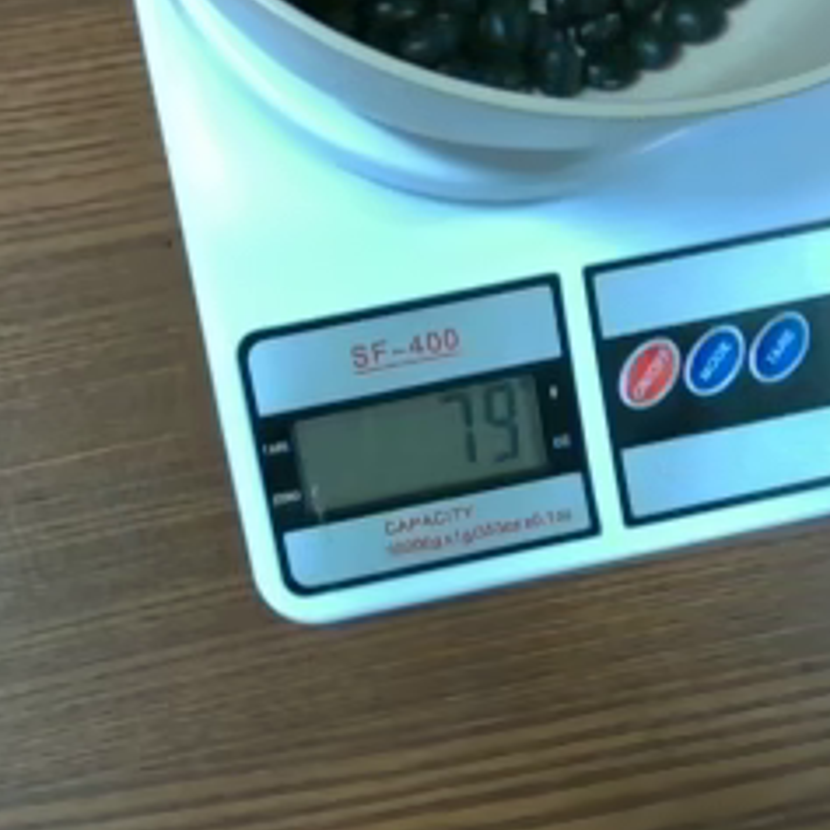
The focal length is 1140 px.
Query: Ignore everything else; how wide is the grey display @ (443, 439)?
Result: The span of the grey display @ (443, 439) from edge to edge is 2 cm.
Query: Tell me the actual length of the grey display @ (443, 439).
Result: Judging from the image, the grey display @ (443, 439) is about 5 cm long.
Query: The grey display @ (443, 439) to the small white digital scale @ (597, 376), how far?
Result: The distance from the grey display @ (443, 439) to the small white digital scale @ (597, 376) is 3 cm.
